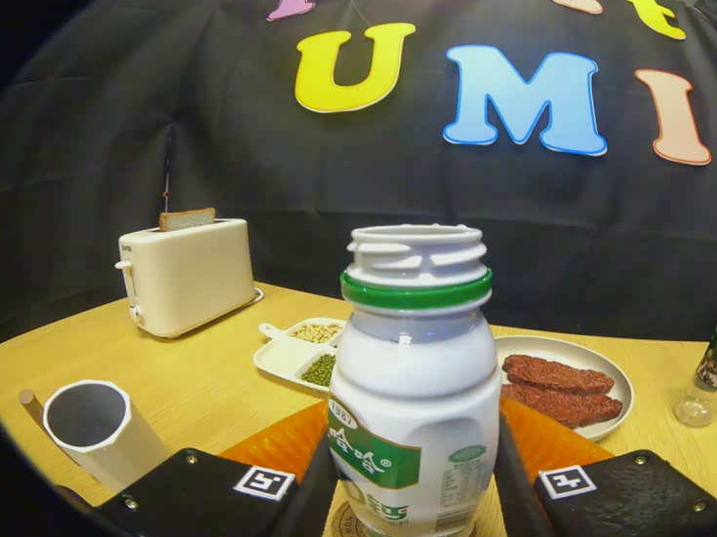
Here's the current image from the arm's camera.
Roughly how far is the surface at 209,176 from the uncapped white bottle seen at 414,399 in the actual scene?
Around 41.8 in.

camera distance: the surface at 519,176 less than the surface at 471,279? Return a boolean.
False

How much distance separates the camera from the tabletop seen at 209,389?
Its depth is about 12.1 in.

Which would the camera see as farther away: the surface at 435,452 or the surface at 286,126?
The surface at 286,126, it's more distant.

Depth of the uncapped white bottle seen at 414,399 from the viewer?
Depth: 3.0 in.

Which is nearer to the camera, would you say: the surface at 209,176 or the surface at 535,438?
The closer one is the surface at 535,438.

